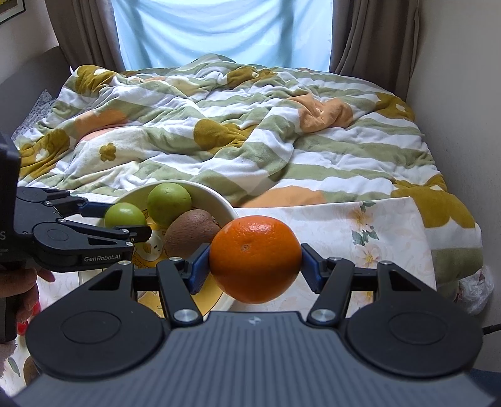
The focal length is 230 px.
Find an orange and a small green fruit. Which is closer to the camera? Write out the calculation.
Orange: at (254, 255), depth ≈ 11.0 cm
Small green fruit: at (169, 199), depth ≈ 23.6 cm
Compare the depths: 11.0 < 23.6
Answer: orange
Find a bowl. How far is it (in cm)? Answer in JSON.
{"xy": [148, 253], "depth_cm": 24.1}
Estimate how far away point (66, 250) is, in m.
0.11
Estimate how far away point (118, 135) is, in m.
0.63
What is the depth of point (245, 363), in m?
0.04
